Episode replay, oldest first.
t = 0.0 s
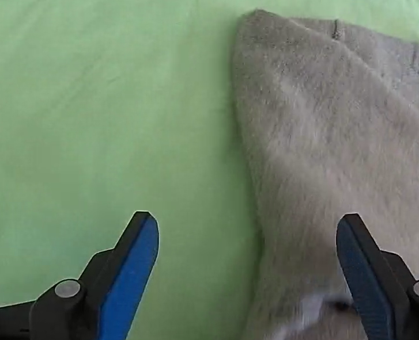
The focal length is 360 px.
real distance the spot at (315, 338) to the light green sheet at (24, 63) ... 18.8 cm
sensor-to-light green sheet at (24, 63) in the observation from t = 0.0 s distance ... 16.0 cm
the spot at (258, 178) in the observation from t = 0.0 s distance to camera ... 16.0 cm
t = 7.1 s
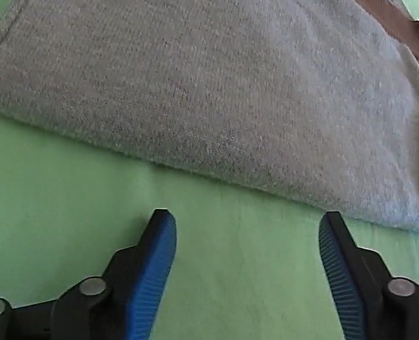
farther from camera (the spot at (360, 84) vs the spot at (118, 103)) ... the spot at (360, 84)
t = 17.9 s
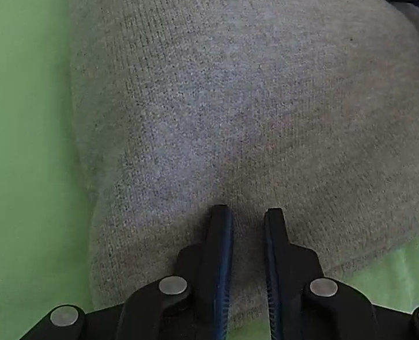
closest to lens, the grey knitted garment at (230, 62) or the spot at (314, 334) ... the spot at (314, 334)
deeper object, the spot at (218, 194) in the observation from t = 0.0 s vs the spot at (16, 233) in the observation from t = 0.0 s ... the spot at (218, 194) in the observation from t = 0.0 s
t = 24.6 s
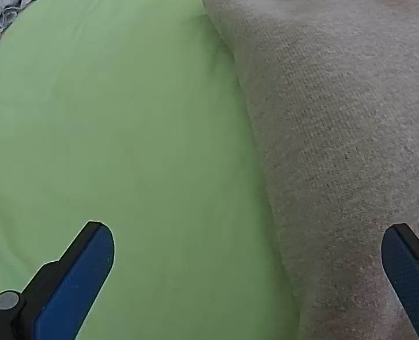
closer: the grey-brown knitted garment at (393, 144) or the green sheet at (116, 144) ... the grey-brown knitted garment
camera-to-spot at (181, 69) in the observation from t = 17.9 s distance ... 11.3 cm
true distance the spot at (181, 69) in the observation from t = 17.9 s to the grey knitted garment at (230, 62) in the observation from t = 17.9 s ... 1.9 cm
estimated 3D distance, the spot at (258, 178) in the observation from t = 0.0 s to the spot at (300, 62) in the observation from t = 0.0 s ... 7.2 cm
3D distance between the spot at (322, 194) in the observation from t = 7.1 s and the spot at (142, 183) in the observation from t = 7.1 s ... 8.6 cm
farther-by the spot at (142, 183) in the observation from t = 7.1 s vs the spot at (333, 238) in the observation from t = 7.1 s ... 2.7 cm
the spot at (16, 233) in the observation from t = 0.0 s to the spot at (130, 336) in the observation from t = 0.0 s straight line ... 5.9 cm
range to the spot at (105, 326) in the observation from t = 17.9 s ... 7.6 cm
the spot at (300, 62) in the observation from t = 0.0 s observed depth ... 18.2 cm
